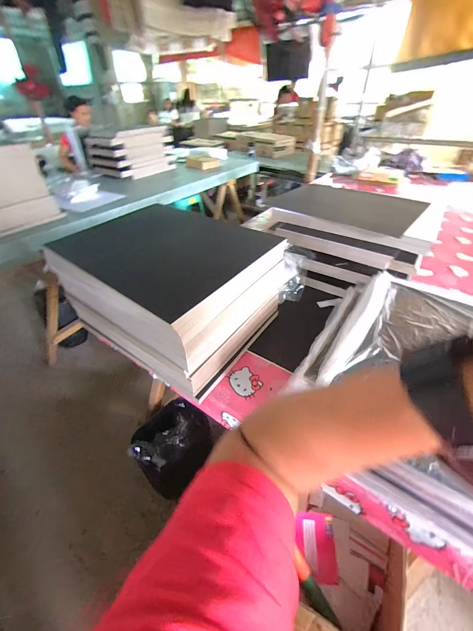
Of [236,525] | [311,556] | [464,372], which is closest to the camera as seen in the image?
[464,372]

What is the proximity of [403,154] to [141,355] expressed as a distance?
8.260 feet

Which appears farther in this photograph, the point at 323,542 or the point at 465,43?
the point at 465,43

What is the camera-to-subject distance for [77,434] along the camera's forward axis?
157.9cm

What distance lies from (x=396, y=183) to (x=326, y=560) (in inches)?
80.63

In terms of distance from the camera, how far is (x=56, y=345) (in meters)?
1.736

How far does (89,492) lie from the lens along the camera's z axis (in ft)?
4.856

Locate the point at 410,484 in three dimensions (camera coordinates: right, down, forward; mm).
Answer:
(268, 260, 412)

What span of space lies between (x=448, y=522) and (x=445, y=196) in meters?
1.891

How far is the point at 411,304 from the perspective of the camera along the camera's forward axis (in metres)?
0.676

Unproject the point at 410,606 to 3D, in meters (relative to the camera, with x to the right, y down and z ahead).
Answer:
(0.609, 1.018, 0.935)

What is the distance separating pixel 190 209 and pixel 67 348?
1.578 m

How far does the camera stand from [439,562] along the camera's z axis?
17.70 inches

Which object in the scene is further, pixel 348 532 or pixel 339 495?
pixel 348 532

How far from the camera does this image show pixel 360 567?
73.3cm

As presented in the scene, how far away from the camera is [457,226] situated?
133.1 cm

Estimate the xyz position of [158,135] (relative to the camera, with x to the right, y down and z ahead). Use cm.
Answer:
(-67.0, -154.0, 229.0)

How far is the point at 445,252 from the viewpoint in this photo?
3.725 feet

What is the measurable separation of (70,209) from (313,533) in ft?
6.560

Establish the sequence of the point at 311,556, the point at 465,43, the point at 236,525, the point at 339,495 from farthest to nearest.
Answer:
the point at 465,43, the point at 311,556, the point at 339,495, the point at 236,525

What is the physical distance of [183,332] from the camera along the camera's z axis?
484mm

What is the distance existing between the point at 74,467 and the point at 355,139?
3.028 m

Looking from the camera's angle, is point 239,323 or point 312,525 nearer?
point 239,323
